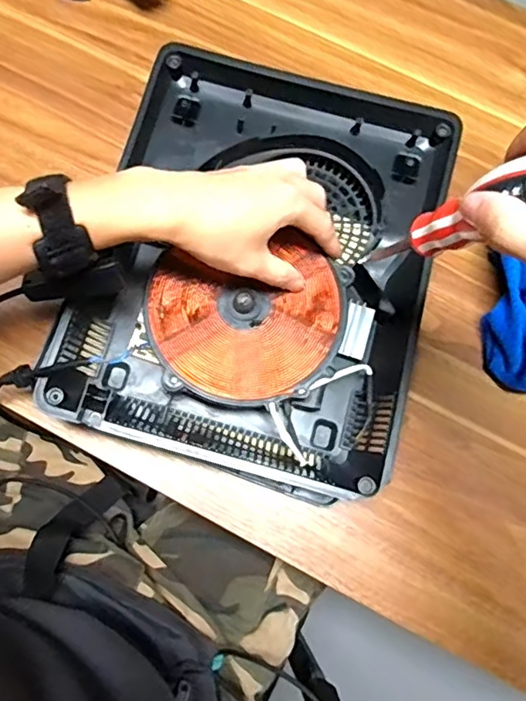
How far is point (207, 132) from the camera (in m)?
0.449
